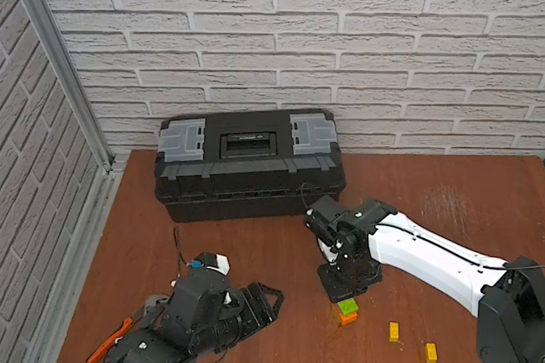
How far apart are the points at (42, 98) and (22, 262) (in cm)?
34.2
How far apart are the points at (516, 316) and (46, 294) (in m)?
0.94
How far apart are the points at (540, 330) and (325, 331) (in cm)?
47.1
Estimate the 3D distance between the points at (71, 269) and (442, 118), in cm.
96.0
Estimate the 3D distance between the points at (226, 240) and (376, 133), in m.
0.47
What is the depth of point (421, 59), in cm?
104.9
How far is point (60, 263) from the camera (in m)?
1.07
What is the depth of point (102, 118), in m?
1.17
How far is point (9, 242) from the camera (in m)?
0.87
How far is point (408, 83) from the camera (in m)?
1.09
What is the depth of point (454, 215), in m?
1.12
